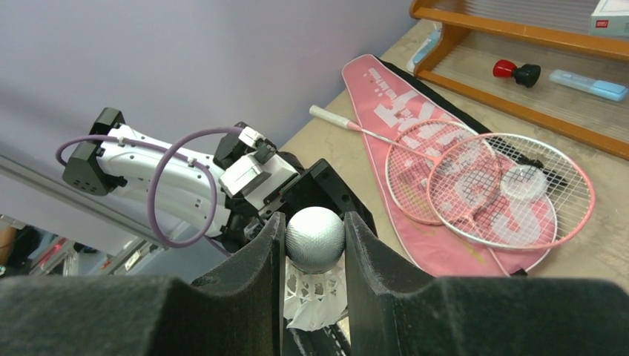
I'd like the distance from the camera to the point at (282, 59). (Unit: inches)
32.3 inches

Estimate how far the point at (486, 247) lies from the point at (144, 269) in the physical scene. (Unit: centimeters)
91.7 centimeters

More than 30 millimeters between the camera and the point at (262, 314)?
yes

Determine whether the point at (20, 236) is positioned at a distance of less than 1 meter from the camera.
no

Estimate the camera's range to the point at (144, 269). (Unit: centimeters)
95.0 centimeters

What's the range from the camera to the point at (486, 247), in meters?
0.494 meters

